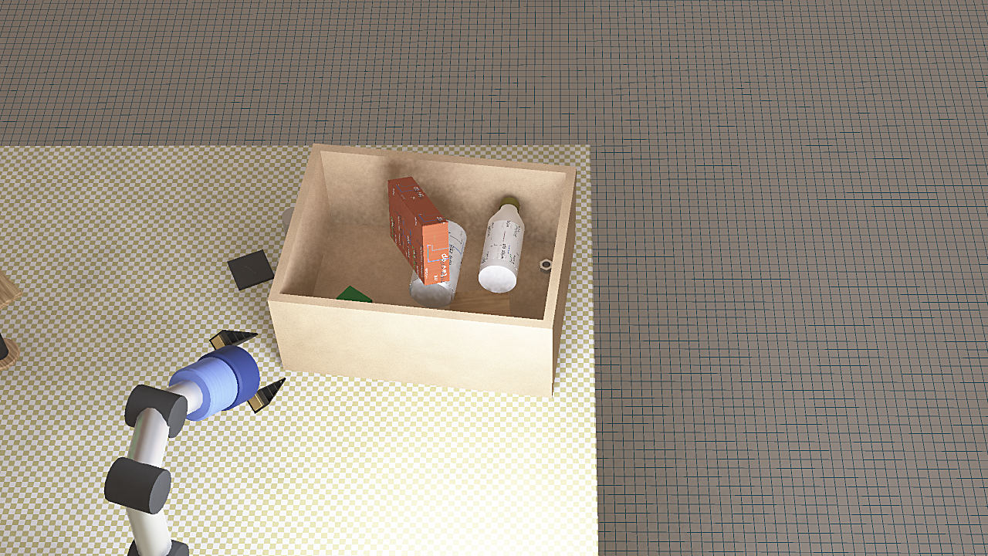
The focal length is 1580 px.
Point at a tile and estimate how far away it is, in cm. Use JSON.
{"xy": [251, 269], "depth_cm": 244.6}
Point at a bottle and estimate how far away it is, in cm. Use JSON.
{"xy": [502, 248], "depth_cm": 228.2}
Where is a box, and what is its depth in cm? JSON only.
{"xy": [419, 230], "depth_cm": 219.2}
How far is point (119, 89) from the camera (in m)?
3.568
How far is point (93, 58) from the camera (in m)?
3.632
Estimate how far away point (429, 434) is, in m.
2.259
